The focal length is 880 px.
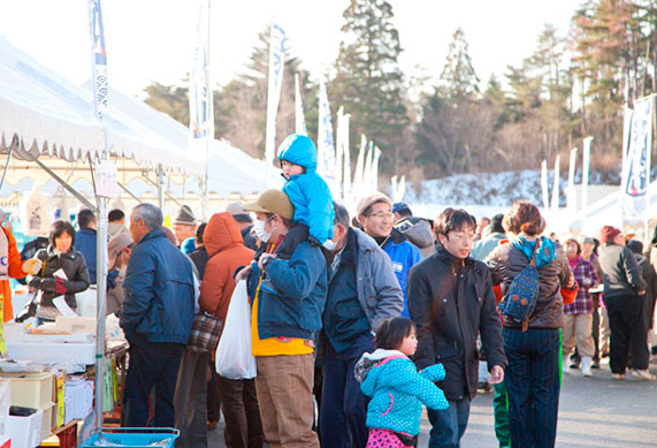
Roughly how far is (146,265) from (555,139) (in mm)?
74453

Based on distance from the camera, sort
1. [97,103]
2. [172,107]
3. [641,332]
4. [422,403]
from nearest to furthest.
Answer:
[422,403]
[97,103]
[641,332]
[172,107]

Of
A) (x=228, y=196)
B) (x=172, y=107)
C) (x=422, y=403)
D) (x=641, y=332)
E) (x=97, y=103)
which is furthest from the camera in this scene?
(x=172, y=107)

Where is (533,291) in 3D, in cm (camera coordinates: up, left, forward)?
(-45, -136, 592)

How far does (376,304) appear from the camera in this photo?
17.3 feet

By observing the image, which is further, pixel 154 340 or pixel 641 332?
pixel 641 332

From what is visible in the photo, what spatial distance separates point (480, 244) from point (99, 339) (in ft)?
16.3

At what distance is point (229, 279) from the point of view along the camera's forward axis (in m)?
6.42

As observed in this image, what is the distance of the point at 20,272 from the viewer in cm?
690

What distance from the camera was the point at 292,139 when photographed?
16.9 ft

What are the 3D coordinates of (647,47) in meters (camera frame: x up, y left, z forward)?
(14.32, -25.92, 72.78)

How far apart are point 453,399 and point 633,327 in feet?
22.6

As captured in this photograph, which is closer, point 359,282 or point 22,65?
point 359,282

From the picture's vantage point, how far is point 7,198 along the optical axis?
15716 millimetres

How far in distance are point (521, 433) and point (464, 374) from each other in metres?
1.37

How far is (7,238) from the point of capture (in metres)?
6.75

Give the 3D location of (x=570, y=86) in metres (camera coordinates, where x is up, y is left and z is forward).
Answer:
(11.90, -21.00, 77.58)

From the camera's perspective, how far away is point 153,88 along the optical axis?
75071 millimetres

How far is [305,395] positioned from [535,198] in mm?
71948

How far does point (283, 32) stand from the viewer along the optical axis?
39.7 ft

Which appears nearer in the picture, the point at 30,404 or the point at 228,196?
the point at 30,404

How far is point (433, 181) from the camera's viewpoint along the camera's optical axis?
7872 cm

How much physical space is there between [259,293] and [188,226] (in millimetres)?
4124
